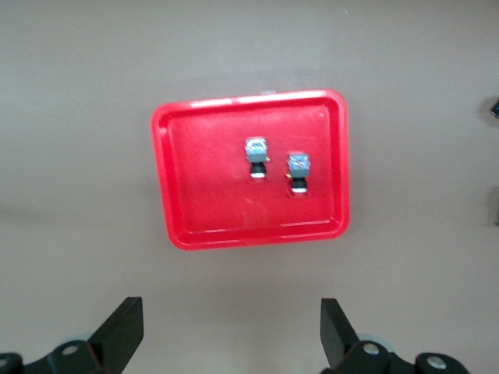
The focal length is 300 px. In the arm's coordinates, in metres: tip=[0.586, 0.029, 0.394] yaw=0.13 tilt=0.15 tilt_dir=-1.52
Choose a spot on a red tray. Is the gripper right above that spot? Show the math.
Red tray: at (217, 208)
Where the gripper would land: (248, 172)
Error right in the picture ~ -0.061 m
Error up in the picture ~ -0.069 m
Picture right, in the arm's axes = (cos(yaw), sin(yaw)) = (cos(0.13), sin(0.13)) = (0.992, 0.130)
Picture up, in the arm's axes = (-sin(yaw), cos(yaw)) = (-0.130, 0.992)
Move = error right * picture right + error up * picture up = -0.061 * (0.992, 0.130) + (-0.069) * (-0.130, 0.992) = (-0.052, -0.076) m
Target = tip + move = (0.586, 0.029) + (-0.052, -0.076) = (0.534, -0.047) m
Distance to move = sqrt((-0.052)**2 + (-0.076)**2) = 0.092 m
Lined up (within 0.02 m)? 0.092 >= 0.02, so no
